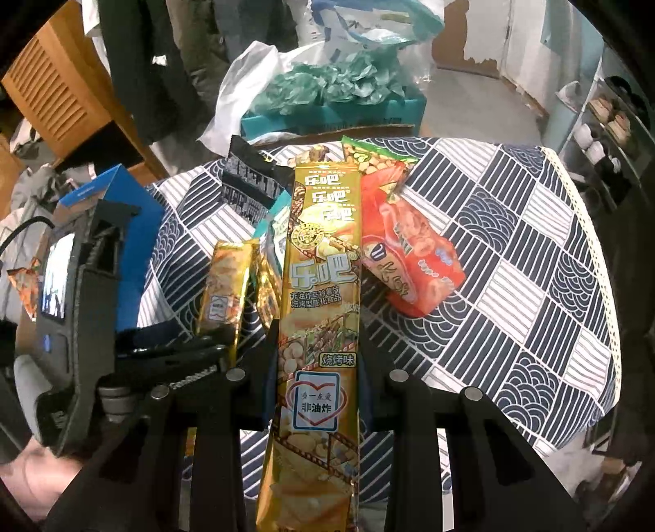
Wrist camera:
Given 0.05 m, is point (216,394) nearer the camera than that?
no
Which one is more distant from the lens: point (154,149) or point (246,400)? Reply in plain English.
The farther one is point (154,149).
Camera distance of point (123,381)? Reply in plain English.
About 0.079 m from the camera.
